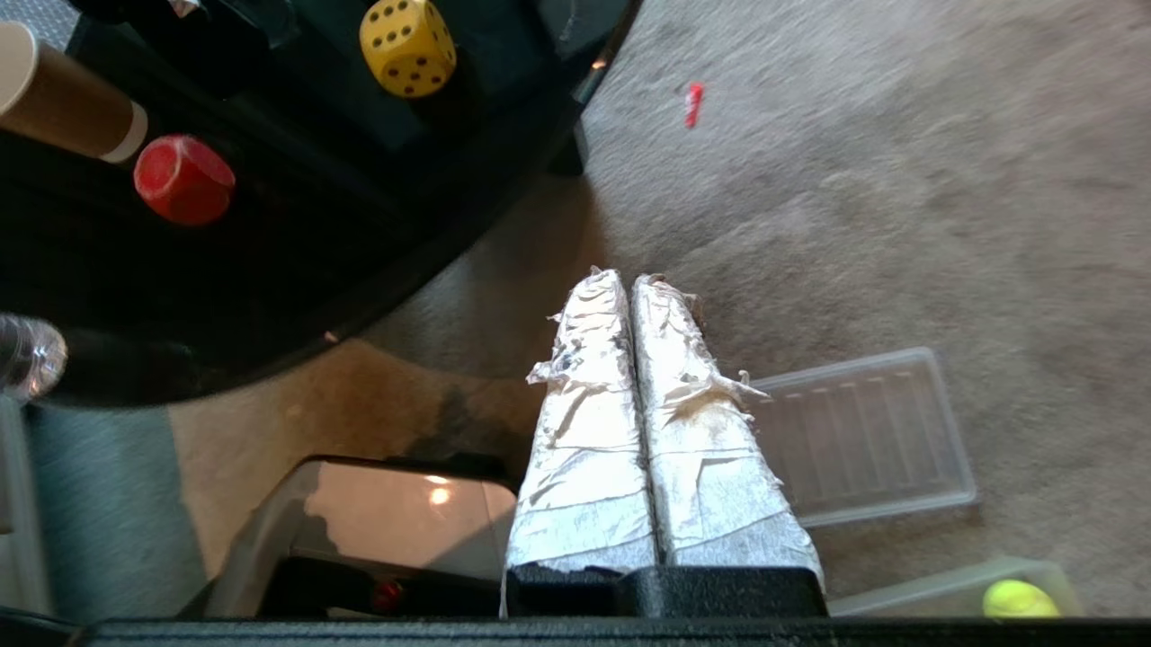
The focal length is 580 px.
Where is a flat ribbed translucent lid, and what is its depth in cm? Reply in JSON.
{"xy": [869, 440], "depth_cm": 69.5}
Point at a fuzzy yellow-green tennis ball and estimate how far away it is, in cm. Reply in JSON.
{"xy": [1020, 600], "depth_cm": 58.5}
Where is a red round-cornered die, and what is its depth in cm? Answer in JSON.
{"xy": [184, 178], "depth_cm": 43.2}
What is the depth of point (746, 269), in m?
0.777
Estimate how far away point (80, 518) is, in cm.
100.1
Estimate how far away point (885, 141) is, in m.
0.760
